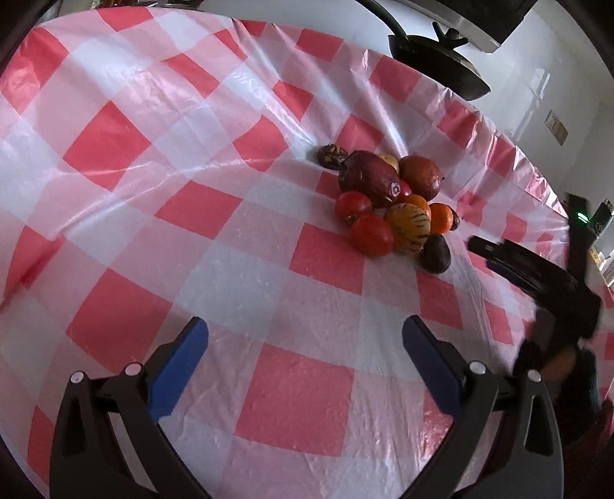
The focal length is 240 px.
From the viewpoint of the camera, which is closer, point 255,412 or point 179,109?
point 255,412

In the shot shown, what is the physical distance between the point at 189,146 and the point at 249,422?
8.14 inches

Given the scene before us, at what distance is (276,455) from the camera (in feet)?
0.27

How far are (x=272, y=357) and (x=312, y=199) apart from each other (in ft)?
0.52

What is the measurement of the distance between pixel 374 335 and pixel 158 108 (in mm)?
228

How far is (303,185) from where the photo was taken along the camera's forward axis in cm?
24.0

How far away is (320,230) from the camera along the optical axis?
0.20 meters

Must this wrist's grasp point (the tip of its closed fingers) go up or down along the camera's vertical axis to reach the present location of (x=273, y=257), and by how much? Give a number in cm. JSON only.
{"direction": "up", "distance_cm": 3.2}

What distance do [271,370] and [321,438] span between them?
47mm

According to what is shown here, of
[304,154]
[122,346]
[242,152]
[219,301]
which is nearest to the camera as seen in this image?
[122,346]

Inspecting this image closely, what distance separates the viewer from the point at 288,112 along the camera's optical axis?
0.841 feet

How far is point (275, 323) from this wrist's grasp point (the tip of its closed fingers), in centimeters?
1.9

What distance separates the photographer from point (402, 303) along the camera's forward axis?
0.17m

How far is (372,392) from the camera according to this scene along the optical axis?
120 millimetres

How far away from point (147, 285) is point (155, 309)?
0.057ft

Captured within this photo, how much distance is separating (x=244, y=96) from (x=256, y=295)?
199 millimetres

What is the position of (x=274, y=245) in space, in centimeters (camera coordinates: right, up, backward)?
(-2.3, 0.6, -17.3)

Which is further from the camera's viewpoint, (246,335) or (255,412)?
(246,335)

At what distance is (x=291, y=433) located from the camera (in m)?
0.09

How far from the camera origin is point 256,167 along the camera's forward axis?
0.24 m

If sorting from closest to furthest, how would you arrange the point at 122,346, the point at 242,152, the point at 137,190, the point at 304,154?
the point at 122,346 < the point at 137,190 < the point at 242,152 < the point at 304,154

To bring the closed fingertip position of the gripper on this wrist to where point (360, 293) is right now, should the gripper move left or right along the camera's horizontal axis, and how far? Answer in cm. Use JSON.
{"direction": "right", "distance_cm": 4.0}

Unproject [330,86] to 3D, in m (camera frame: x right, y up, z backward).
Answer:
(0.033, 0.222, -0.257)

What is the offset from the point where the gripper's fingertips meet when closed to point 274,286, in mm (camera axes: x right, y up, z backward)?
(-20, 13, -20)

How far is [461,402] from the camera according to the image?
53 mm

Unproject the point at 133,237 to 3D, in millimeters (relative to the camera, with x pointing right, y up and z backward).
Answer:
(-123, 11, -135)

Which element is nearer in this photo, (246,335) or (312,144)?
(246,335)
